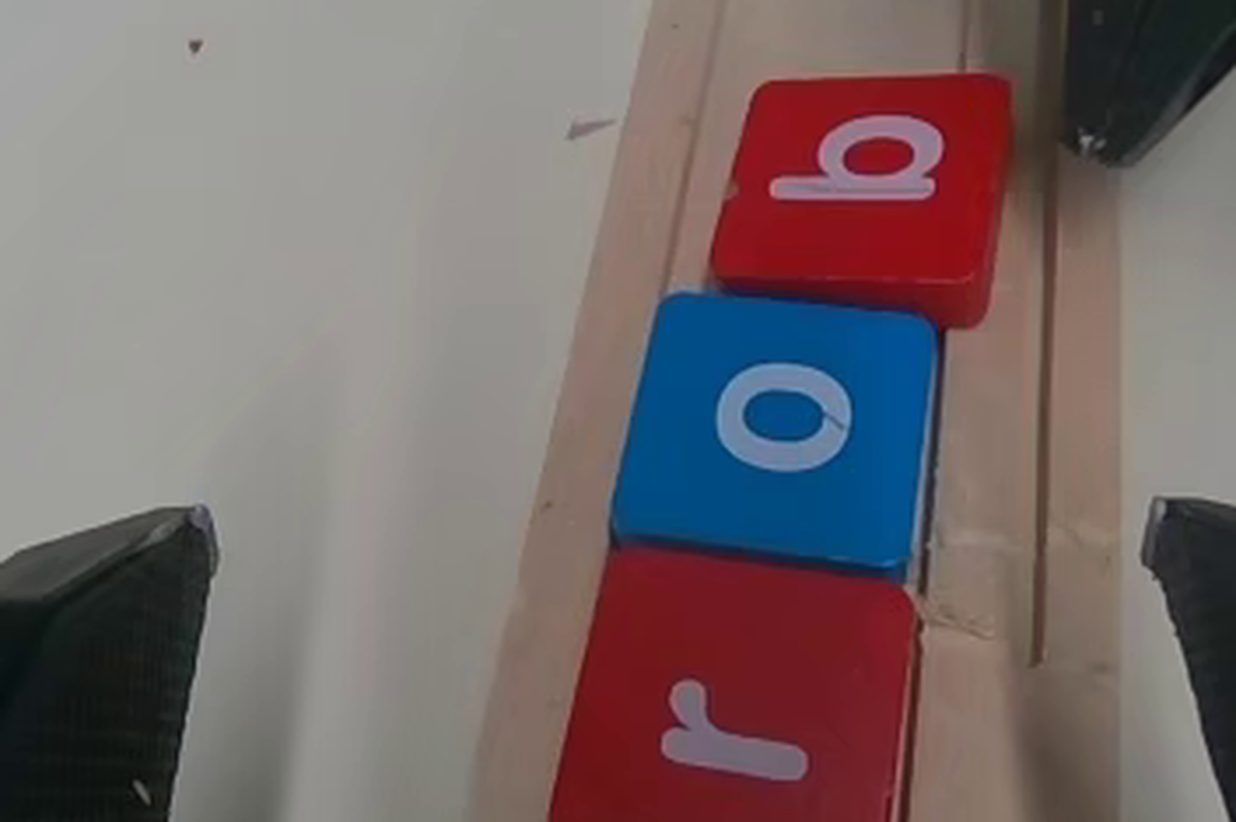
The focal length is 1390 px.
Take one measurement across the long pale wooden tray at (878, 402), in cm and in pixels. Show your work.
Real size ≈ 5.7 cm
Endpoints: (562, 399), (1115, 405)
Size in pixels = √((1115 − 562)² + (405 − 399)²) = 553 px
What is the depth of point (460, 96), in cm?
18.1
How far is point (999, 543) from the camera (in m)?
0.13
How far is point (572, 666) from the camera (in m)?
0.13
